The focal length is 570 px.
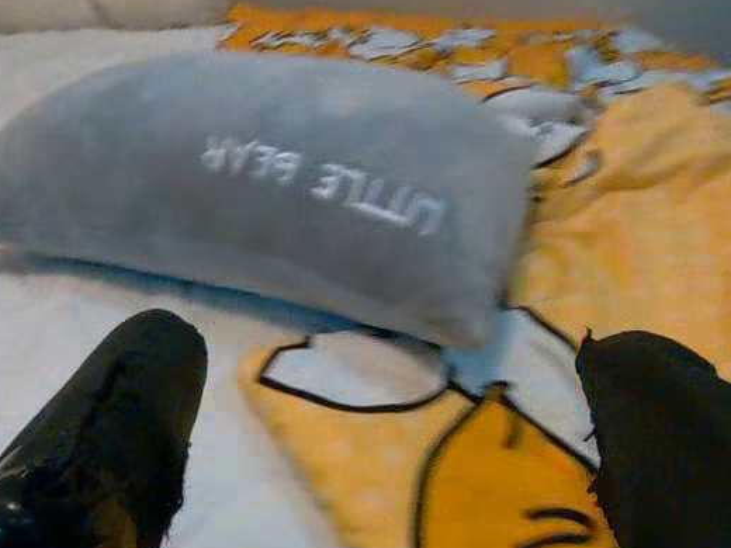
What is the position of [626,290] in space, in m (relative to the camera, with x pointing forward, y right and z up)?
(0.399, 0.180, -0.012)

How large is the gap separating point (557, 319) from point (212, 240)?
0.226 metres

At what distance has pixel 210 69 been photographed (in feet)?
1.296

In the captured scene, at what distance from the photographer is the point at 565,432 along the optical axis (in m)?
0.312

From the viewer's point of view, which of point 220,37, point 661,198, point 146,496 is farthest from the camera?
point 220,37

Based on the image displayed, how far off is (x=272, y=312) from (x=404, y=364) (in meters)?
0.116

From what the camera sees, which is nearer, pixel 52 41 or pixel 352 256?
pixel 352 256

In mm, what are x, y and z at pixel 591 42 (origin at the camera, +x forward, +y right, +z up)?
(1066, 412, 421)

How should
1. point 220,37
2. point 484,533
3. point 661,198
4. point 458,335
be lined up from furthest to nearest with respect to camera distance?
point 220,37, point 661,198, point 458,335, point 484,533

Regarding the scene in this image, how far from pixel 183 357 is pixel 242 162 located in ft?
0.900

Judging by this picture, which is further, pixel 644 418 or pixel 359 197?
pixel 359 197

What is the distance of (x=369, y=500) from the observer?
26.8cm

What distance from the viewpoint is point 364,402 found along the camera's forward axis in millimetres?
312

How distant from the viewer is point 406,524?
263mm

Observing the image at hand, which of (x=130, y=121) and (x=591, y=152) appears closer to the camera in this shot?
(x=130, y=121)

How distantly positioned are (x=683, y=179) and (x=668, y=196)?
0.022m

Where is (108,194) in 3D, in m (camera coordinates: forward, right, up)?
(0.384, -0.174, 0.054)

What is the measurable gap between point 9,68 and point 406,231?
879 mm

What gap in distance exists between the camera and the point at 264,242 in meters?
0.355

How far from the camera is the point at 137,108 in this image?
15.00 inches

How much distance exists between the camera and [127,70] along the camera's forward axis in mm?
406

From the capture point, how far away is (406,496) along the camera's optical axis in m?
0.271

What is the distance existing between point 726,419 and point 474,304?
0.859 ft
